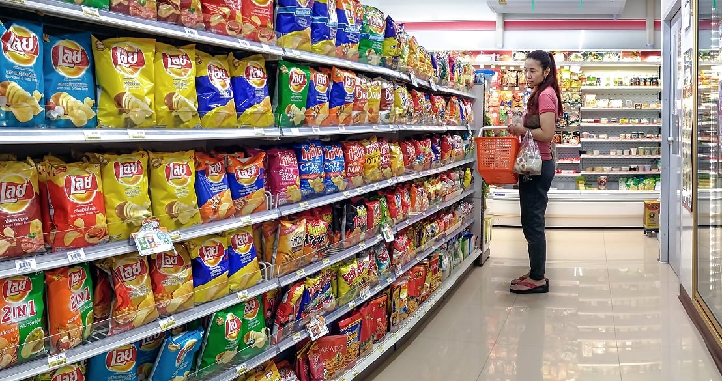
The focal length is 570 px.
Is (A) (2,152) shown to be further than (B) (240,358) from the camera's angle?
No

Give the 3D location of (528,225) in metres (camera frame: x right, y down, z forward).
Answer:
(1.43, 0.30, 4.90)

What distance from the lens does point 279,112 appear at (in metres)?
2.60

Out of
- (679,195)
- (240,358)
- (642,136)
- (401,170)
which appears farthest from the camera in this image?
(642,136)

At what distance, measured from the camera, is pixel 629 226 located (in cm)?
855

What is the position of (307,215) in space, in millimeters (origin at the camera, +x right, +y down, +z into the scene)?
(-265, 127, 2861)

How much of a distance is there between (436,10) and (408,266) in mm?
7392

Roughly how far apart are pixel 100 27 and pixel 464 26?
883 cm

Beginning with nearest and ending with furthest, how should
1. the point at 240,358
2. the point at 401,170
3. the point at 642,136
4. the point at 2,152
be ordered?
the point at 2,152, the point at 240,358, the point at 401,170, the point at 642,136

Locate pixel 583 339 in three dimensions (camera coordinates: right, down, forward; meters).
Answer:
(1.54, 1.04, 3.99)

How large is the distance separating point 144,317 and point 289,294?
0.79 meters

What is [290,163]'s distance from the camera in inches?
105

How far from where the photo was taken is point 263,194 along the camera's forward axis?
8.23 feet

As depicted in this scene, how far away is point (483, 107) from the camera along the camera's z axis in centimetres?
614

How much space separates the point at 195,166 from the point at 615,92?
28.2 feet

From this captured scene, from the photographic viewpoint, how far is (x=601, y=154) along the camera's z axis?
9.24 meters

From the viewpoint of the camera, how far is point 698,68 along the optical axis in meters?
4.07

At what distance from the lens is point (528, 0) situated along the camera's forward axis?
8492 mm

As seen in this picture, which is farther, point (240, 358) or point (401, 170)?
point (401, 170)

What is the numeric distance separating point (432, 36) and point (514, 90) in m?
1.94

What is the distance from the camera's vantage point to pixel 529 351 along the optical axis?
12.4 feet

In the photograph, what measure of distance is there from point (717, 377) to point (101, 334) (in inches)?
127
